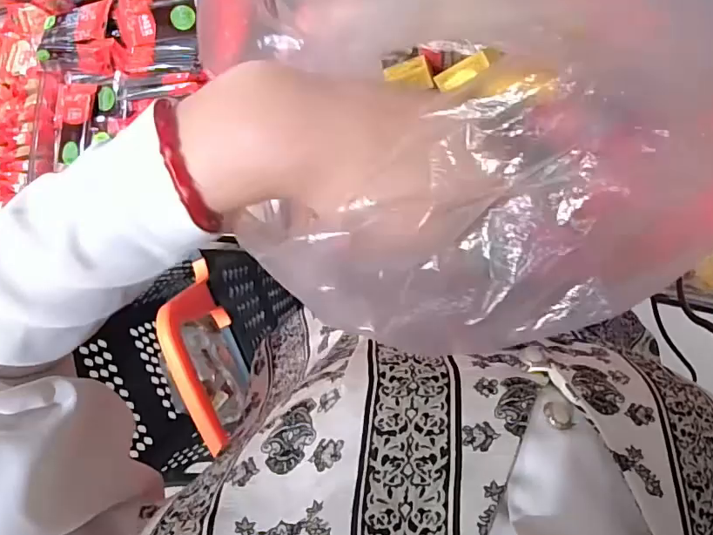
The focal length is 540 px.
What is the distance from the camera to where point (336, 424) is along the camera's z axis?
195mm

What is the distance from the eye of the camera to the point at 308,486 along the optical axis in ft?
0.59

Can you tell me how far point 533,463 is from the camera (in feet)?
0.58

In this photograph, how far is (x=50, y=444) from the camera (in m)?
0.18

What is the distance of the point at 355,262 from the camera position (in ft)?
0.62

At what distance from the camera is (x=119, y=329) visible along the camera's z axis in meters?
1.13

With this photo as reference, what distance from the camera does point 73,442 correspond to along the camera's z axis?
19.0 centimetres

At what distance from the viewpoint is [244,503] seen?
181 millimetres

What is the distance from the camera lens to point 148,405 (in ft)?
3.65
